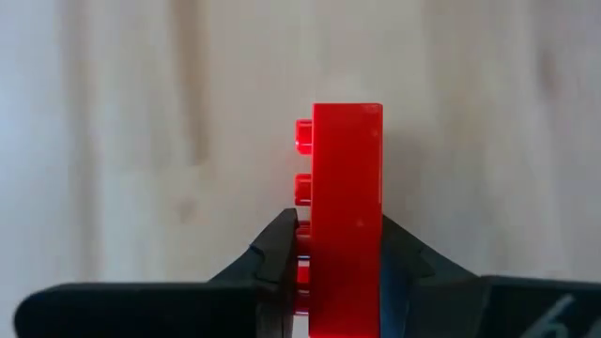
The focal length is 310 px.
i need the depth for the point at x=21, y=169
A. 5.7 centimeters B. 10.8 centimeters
B
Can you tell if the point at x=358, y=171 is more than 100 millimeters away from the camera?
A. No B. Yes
A
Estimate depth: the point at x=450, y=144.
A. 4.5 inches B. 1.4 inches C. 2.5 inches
A
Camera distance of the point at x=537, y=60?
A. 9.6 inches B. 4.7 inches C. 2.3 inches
B
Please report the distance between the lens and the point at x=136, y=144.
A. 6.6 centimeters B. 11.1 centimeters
B
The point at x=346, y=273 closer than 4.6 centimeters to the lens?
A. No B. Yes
A
